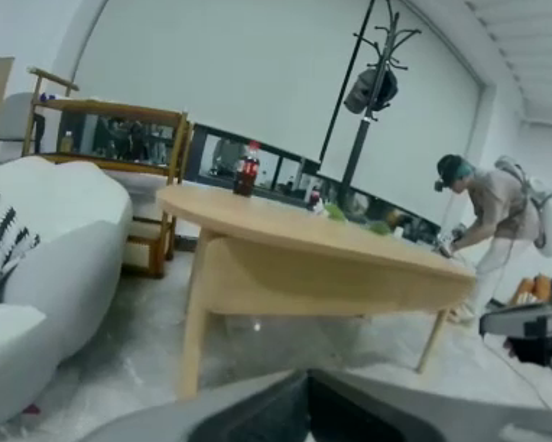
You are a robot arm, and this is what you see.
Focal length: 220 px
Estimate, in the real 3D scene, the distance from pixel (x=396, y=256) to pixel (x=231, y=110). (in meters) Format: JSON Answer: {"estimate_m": 1.322}
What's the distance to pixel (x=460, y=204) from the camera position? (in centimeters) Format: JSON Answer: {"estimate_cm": 193.6}
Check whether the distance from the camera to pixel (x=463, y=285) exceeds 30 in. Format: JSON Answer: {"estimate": false}
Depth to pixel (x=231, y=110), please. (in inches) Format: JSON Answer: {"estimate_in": 52.1}
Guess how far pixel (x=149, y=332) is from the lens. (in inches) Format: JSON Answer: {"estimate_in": 21.9}
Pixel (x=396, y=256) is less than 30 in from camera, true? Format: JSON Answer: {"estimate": true}
